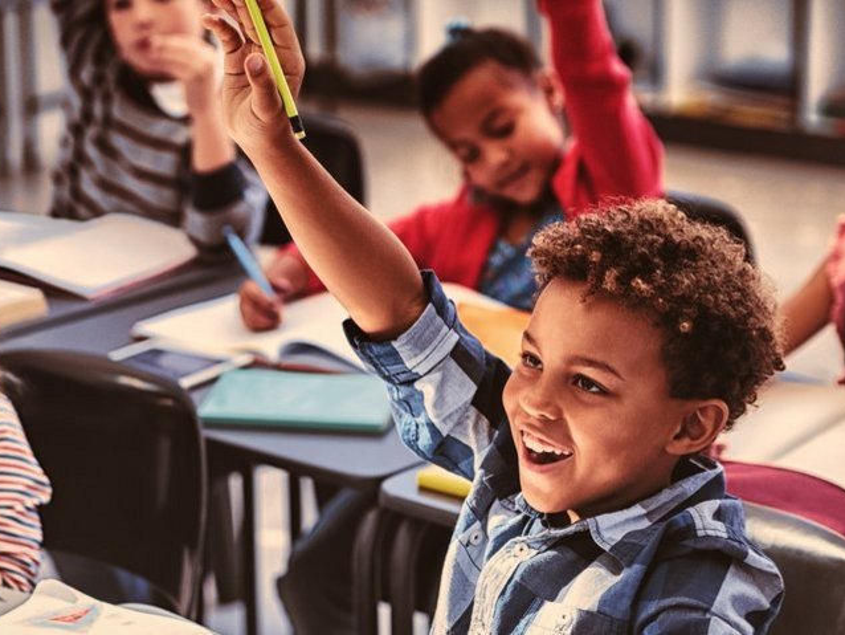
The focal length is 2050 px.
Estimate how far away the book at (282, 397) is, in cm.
226.2
